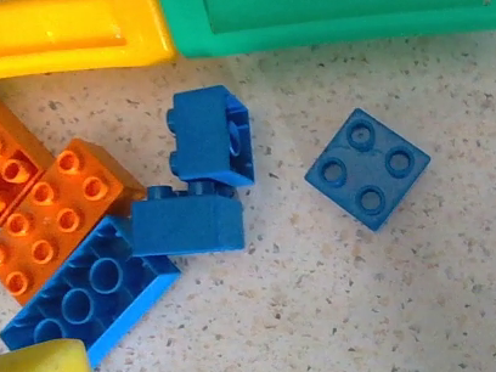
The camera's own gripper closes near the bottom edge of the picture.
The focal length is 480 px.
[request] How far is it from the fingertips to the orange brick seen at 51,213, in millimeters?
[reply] Close to 135 mm.
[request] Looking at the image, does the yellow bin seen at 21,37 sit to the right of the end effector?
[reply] No
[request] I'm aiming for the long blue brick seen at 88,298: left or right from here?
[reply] Easy: left.
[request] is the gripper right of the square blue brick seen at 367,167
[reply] No
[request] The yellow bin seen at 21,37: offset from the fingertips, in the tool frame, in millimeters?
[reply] The fingertips will meet the yellow bin seen at 21,37 after a gripper-frame move of 101 mm left, 45 mm up and 113 mm forward.
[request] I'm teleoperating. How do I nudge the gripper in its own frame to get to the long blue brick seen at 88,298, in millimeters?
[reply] It's 77 mm left, 44 mm down and 72 mm forward.
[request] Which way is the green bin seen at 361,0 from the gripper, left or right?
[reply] Right, that's it.
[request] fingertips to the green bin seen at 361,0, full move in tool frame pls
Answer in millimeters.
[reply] Measured from the fingertips in the gripper's own frame, the green bin seen at 361,0 lies 21 mm right, 59 mm up and 93 mm forward.
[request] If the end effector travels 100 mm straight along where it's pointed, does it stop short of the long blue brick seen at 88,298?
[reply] No
